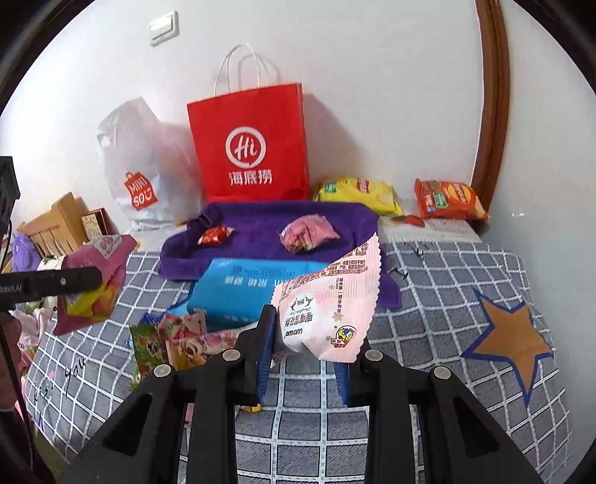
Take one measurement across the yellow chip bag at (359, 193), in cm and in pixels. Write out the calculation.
Real span ≈ 16.2 cm
Endpoints: (322, 186), (396, 201)
Apparent span = √((396 - 322)² + (201 - 186)²) = 76 px
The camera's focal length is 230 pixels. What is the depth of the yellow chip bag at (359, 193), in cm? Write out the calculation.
Distance from the camera = focal length · real span / apparent span = 230 · 16.2 / 76 = 49.0 cm
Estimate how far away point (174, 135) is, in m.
0.471
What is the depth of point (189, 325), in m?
0.220
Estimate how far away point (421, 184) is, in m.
0.483
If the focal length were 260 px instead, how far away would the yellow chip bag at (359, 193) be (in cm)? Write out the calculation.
Distance from the camera = focal length · real span / apparent span = 260 · 16.2 / 76 = 55.4 cm
